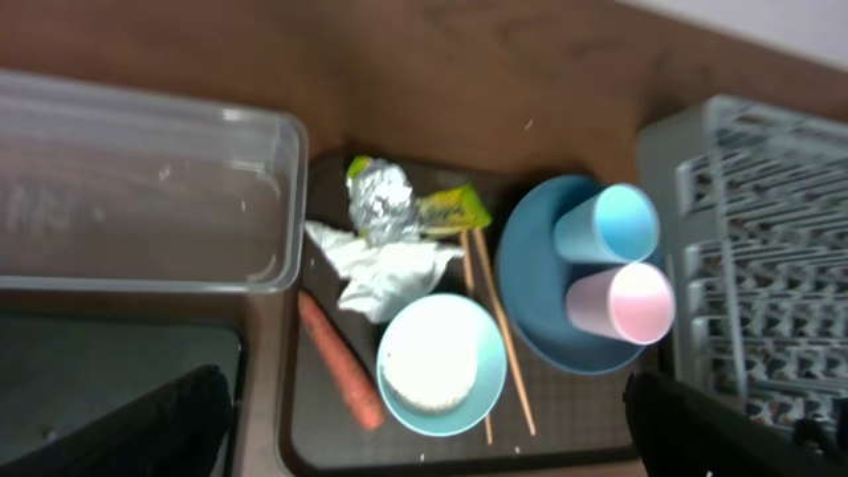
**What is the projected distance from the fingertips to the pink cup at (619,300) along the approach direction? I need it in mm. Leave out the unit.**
271

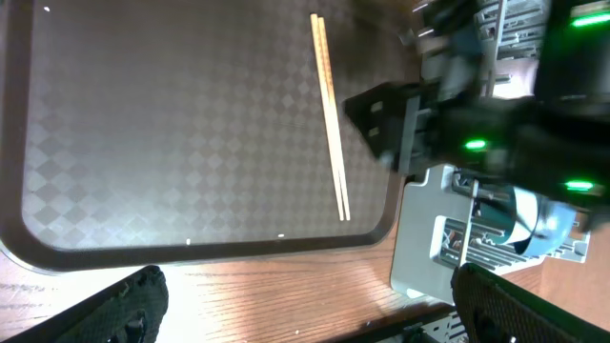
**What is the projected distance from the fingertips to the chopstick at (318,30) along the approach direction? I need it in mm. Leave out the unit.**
303

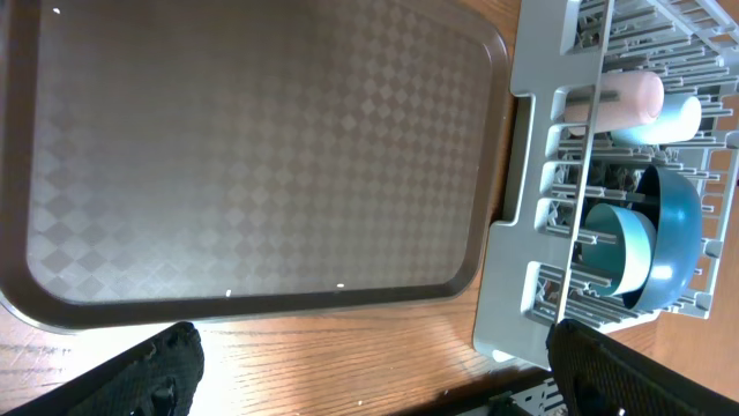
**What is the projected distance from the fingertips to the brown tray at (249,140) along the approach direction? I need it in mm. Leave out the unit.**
211

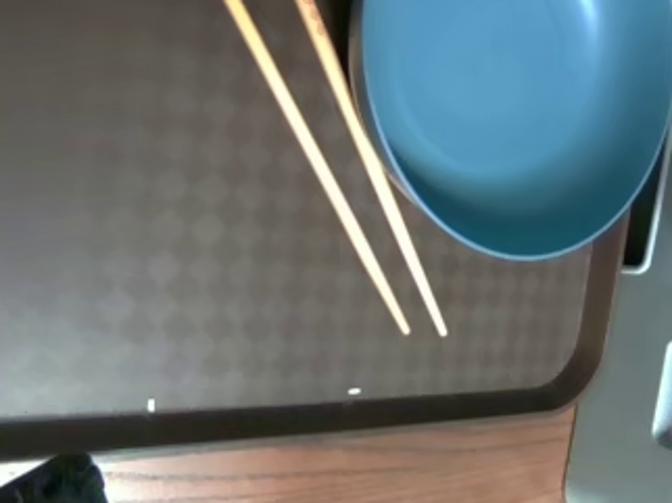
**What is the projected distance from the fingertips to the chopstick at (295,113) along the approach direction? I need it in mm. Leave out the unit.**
239

